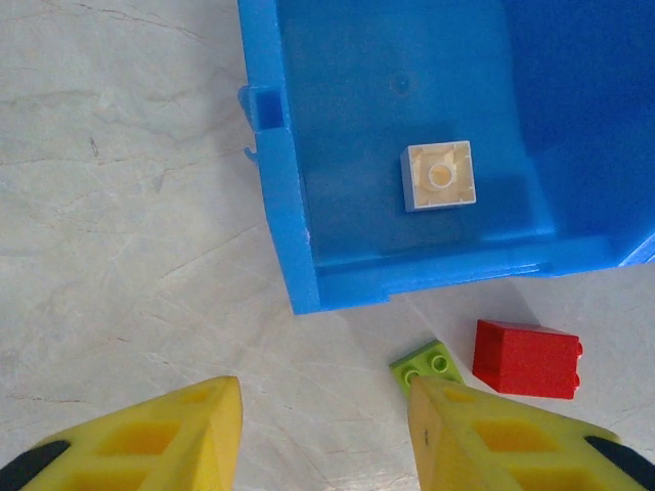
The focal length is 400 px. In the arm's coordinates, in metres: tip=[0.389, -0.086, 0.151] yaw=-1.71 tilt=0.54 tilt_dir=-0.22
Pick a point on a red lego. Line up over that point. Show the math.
Red lego: pixel (522, 358)
Going straight down, the gripper lands at: (312, 329)
Offset right in the image ≈ 0.102 m
Offset up in the image ≈ -0.012 m
Image right, in the arm's axes = (cos(yaw), sin(yaw)) = (cos(-1.71), sin(-1.71)) = (-0.139, -0.990)
Image up, in the arm's axes = (-sin(yaw), cos(yaw)) = (0.990, -0.139)
Move = offset right × image right + offset up × image up = 0.102 × (-0.139, -0.990) + (-0.012) × (0.990, -0.139) = (-0.026, -0.099) m
Goal = tip + move = (0.389, -0.086) + (-0.026, -0.099) = (0.363, -0.185) m
Distance to move = √((-0.026)² + (-0.099)²) = 0.102 m
Lined up before moving (within 0.02 m)? 0.102 ≥ 0.02, so no
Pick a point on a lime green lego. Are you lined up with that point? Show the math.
Lime green lego: pixel (431, 360)
Going straight down, the gripper lands at: (312, 329)
Offset right in the image ≈ 0.062 m
Offset up in the image ≈ -0.016 m
Image right, in the arm's axes = (cos(yaw), sin(yaw)) = (cos(-1.71), sin(-1.71)) = (-0.139, -0.990)
Image up, in the arm's axes = (-sin(yaw), cos(yaw)) = (0.990, -0.139)
Move = offset right × image right + offset up × image up = 0.062 × (-0.139, -0.990) + (-0.016) × (0.990, -0.139) = (-0.024, -0.059) m
Goal = tip + move = (0.389, -0.086) + (-0.024, -0.059) = (0.365, -0.145) m
Distance to move = √((-0.024)² + (-0.059)²) = 0.064 m
Lined up (within 0.02 m)? 0.064 ≥ 0.02, so no
